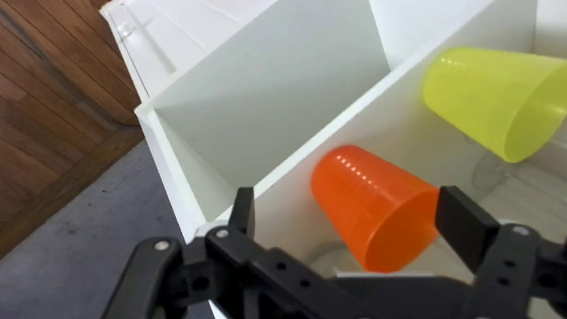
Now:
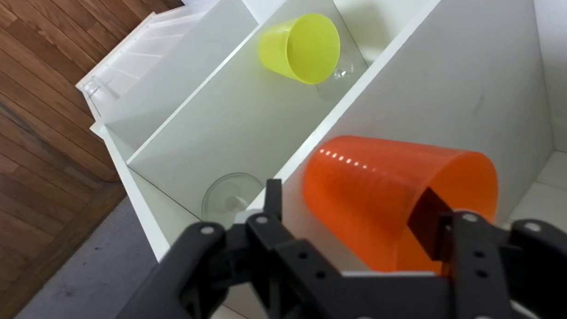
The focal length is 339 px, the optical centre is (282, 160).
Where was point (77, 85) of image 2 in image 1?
[101, 11]
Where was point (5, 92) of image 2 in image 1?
[14, 5]
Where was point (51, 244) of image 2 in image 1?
[56, 181]
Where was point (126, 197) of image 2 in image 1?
[141, 143]
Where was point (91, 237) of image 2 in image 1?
[100, 180]
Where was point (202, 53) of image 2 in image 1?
[294, 29]
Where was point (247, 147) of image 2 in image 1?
hidden
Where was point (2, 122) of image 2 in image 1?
[9, 41]
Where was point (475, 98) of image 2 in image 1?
out of view
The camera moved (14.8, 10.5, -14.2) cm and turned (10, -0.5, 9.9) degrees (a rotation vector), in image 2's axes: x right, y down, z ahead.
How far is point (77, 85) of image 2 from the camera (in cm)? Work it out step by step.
In image 1: (101, 11)
Lens distortion: small
Corrected for the turn = (101, 11) rotated by (-10, 0.5, -9.9) degrees = (97, 108)
Disparity in y = 108 − 85 = 23 px
Pixels from centre = 108 − 160 = -52 px
Depth = (focal length × move down − pixels from centre × move ahead) ÷ disparity = (339 × 10.5 − (-52) × (-14.2)) ÷ 23 = (3559.5 − 738.4) ÷ 23 = 2821.1 ÷ 23 = 122.7 cm
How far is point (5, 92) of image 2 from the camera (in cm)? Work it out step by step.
In image 1: (14, 5)
Lens distortion: small
Corrected for the turn = (14, 5) rotated by (-10, 0.5, -9.9) degrees = (15, 117)
Disparity in y = 117 − 92 = 25 px
Pixels from centre = 117 − 160 = -43 px
Depth = (focal length × move down − pixels from centre × move ahead) ÷ disparity = (339 × 10.5 − (-43) × (-14.2)) ÷ 25 = (3559.5 − 610.6) ÷ 25 = 2948.9 ÷ 25 = 118.0 cm
